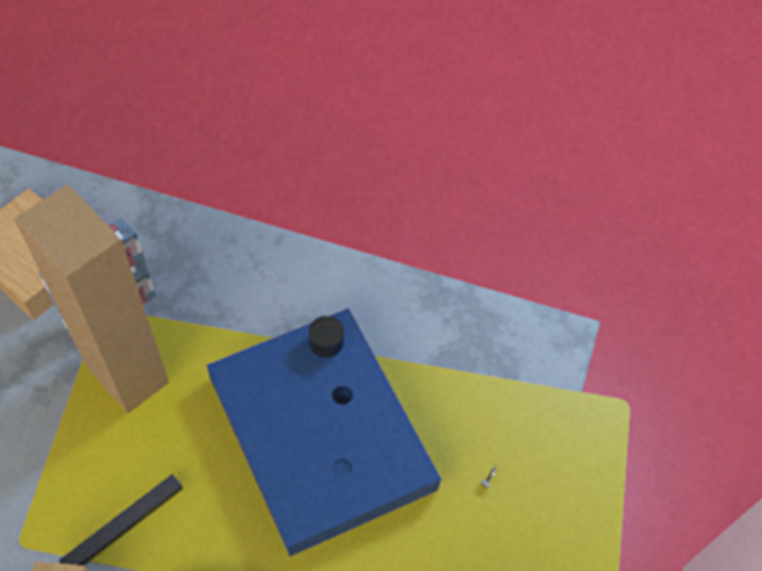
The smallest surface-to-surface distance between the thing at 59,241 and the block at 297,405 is 0.04 m.
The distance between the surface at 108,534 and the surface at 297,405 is 0.21 m.
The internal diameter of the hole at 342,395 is 0.02 m.
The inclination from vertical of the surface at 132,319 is 0°.
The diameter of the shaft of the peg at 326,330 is 0.03 m.
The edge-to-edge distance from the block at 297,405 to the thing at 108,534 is 0.06 m.
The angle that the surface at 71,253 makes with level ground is 0°.
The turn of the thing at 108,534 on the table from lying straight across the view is 42°.
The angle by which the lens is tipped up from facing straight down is 31°.
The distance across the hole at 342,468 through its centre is 0.02 m.
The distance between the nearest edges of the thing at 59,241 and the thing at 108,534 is 0.08 m.
